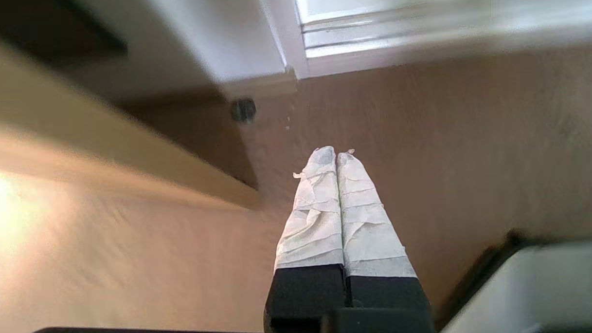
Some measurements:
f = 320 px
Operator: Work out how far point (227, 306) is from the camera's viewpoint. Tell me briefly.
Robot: Point (227, 306) is at a depth of 26.6 in.
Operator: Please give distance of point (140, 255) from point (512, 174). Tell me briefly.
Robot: The distance separating point (140, 255) and point (512, 174) is roughly 33.0 in.
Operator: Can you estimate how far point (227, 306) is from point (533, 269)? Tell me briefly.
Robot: The vector from point (533, 269) to point (227, 306) has a length of 22.1 in.
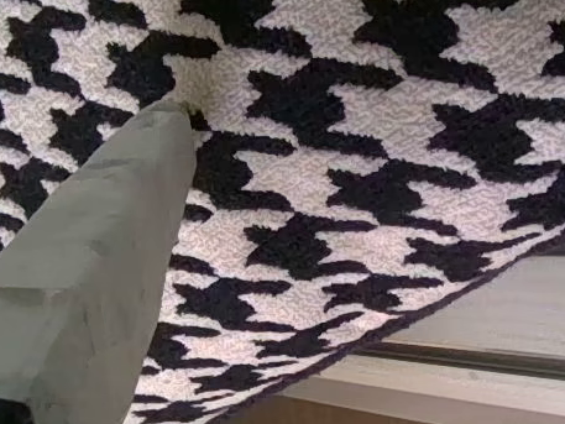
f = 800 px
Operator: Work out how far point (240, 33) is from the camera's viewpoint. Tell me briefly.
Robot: Point (240, 33) is at a depth of 5.4 in.
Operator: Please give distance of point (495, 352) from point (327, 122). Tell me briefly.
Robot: The distance separating point (495, 352) and point (327, 122) is roughly 6.3 in.
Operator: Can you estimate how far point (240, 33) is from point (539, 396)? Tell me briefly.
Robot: The vector from point (539, 396) to point (240, 33) has a length of 6.9 in.
